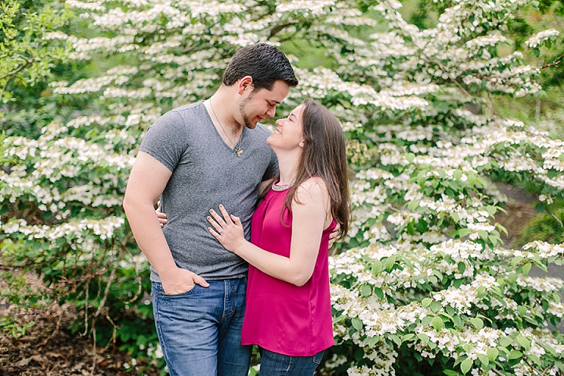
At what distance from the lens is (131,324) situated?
3557mm

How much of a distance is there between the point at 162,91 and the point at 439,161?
2.02 metres

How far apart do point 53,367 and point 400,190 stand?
2.61 m

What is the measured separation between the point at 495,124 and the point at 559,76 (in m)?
0.80

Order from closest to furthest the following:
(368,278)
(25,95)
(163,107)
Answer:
(368,278), (163,107), (25,95)

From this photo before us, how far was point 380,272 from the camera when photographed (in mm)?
2297

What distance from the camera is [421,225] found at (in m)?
2.84

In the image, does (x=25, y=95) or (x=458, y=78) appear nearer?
(x=458, y=78)

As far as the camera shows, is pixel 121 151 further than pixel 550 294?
Yes

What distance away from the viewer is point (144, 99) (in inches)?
149

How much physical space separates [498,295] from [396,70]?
2161 millimetres

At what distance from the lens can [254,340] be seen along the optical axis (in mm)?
1697

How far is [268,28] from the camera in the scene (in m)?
3.85

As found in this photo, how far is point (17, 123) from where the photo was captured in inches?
164

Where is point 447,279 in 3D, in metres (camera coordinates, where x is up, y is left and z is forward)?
(-0.50, -0.90, 2.69)

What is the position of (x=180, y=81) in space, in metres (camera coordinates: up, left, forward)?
(0.83, 0.79, 3.83)

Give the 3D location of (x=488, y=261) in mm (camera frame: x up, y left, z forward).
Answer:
(-427, -1203, 2867)

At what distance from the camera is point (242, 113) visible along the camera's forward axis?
5.52 ft

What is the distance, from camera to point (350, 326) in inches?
100

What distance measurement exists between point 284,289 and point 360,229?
1.81 m

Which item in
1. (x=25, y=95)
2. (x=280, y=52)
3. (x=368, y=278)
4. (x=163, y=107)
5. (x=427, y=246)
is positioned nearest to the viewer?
(x=280, y=52)

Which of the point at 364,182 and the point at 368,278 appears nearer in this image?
the point at 368,278

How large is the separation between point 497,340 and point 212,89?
8.57ft
